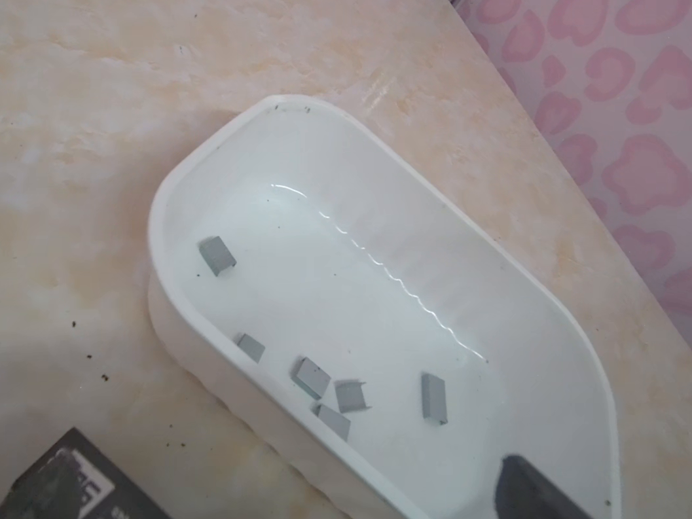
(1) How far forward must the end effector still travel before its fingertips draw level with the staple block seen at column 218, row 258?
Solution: approximately 5.9 in
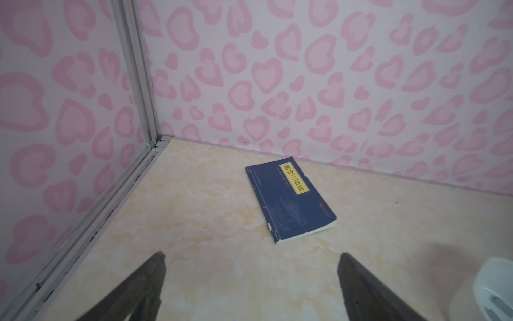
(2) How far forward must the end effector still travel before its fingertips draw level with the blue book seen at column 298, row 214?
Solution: approximately 8.3 in
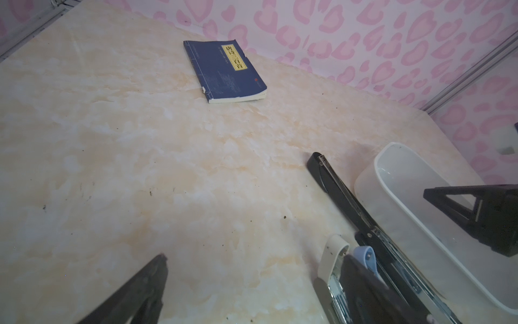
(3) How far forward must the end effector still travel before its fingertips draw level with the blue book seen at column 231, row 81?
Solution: approximately 13.8 in
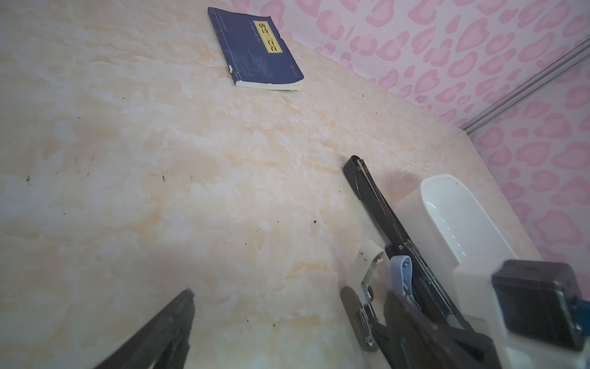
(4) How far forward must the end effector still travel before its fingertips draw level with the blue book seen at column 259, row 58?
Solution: approximately 14.5 in
